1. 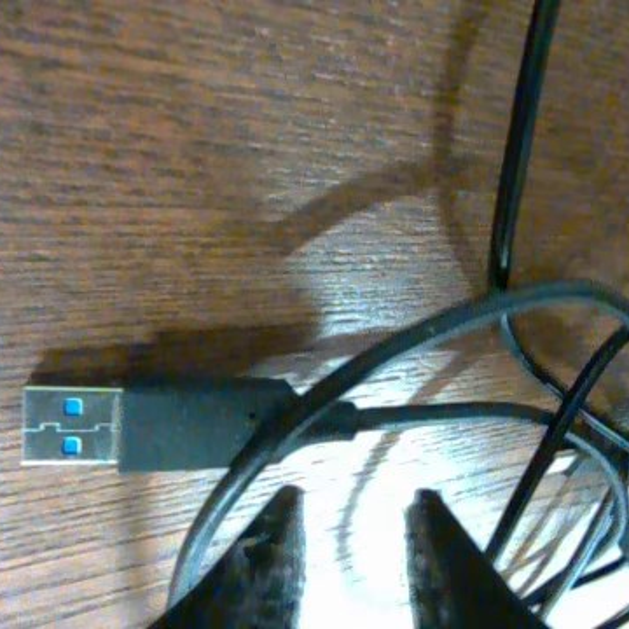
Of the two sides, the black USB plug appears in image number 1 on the left.
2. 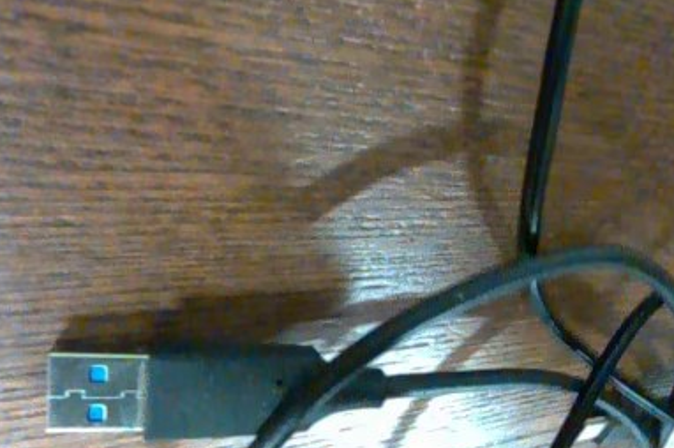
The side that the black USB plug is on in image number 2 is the left.
